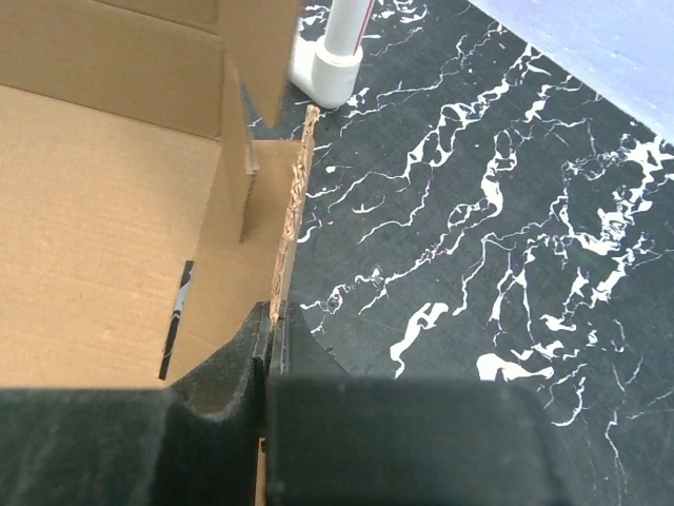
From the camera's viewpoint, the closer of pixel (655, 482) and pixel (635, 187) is pixel (655, 482).
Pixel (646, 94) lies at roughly four hundred fifteen millimetres from the camera.
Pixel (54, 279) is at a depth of one hundred ninety-nine millimetres.
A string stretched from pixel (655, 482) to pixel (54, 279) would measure three hundred forty-one millimetres.
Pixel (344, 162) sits three hundred thirty-four millimetres from the camera.
